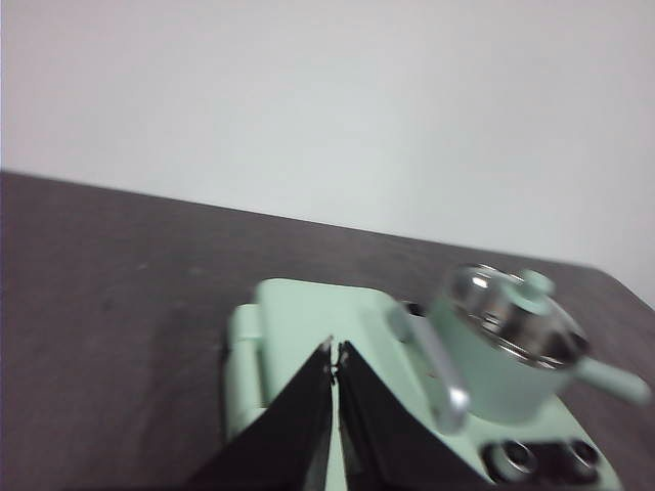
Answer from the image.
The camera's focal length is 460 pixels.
Question: Quick one: the grill plate at [308, 326] or pixel [640, 153], which is farther out from the camera? Reply in plain English.
Answer: Between pixel [640, 153] and the grill plate at [308, 326], the greater distance from the camera belongs to pixel [640, 153].

Question: Please tell me whether pixel [619, 441] or pixel [255, 163] is farther from the camera. Reply in plain English.
Answer: Of the pair pixel [619, 441] and pixel [255, 163], the one farther out is pixel [255, 163].

Question: What's the depth to pixel [511, 67]? (Unit: cm) Reply in plain English.
Answer: Pixel [511, 67] has a depth from the camera of 78.2cm.

Question: Where along the depth axis is pixel [444, 108], counting from the camera? (Unit: cm) Reply in plain English.
Answer: The camera sees pixel [444, 108] at a depth of 79.3cm.

Question: What depth would a depth sensor at the camera report for pixel [524, 383]? (Unit: cm) Reply in plain English.
Answer: From the look of it, pixel [524, 383] is 43.0cm from the camera.

Question: What's the z-distance of pixel [397, 97] from the camera? (Unit: cm) Reply in plain English.
Answer: The estimated depth of pixel [397, 97] from the camera is 75.9cm.

